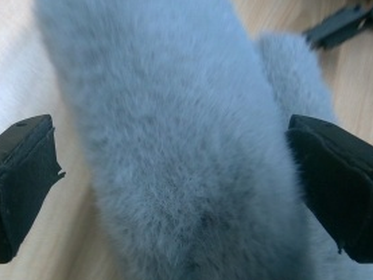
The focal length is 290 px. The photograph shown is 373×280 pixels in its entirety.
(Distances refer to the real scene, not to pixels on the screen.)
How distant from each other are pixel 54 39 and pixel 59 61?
0.011 meters

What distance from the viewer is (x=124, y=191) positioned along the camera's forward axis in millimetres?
102

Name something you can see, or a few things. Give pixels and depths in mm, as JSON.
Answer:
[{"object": "grey mitten", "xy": [181, 143], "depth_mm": 110}]

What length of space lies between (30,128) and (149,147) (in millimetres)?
42

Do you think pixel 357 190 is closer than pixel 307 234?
Yes

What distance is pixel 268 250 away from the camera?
0.334 feet

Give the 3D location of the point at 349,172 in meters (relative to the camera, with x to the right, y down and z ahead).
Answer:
(0.042, 0.009, 0.082)

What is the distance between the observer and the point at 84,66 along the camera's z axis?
117mm

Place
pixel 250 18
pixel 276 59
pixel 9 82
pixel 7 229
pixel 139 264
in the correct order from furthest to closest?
pixel 250 18
pixel 276 59
pixel 9 82
pixel 139 264
pixel 7 229

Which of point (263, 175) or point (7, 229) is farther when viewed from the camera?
point (263, 175)

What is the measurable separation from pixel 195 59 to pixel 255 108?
0.108 feet

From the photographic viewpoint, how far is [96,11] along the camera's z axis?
0.123 m

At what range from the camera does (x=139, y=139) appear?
108 mm

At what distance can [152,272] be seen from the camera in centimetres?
9.7

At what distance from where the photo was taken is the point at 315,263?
109mm

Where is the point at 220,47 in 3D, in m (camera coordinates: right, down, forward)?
(0.015, -0.044, 0.140)

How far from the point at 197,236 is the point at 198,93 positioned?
0.182 feet

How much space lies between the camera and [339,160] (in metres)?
0.086
